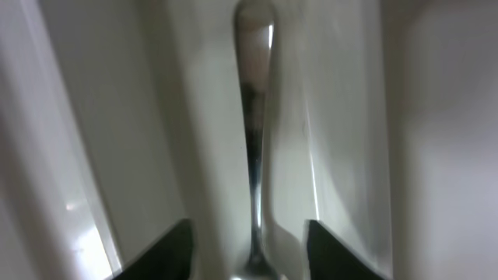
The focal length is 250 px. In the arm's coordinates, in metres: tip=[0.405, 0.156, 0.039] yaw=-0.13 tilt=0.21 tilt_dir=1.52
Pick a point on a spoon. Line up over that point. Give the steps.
Spoon: at (254, 19)
Going straight down, the gripper lands at: (248, 186)
Offset right in the image: about 0.003 m
Offset up in the image: about 0.083 m
Image right, in the arm's axes = (cos(yaw), sin(yaw)) = (cos(-0.13), sin(-0.13)) = (0.992, -0.130)
Image up, in the arm's axes = (-sin(yaw), cos(yaw)) = (0.130, 0.992)
Move = offset right * image right + offset up * image up = 0.003 * (0.992, -0.130) + 0.083 * (0.130, 0.992) = (0.014, 0.082) m
Target = tip + move = (0.405, 0.156) + (0.014, 0.082) = (0.419, 0.238) m
Length of the move = sqrt(0.014^2 + 0.082^2) = 0.083 m
Already lined up (within 0.02 m)? 0.083 >= 0.02, so no
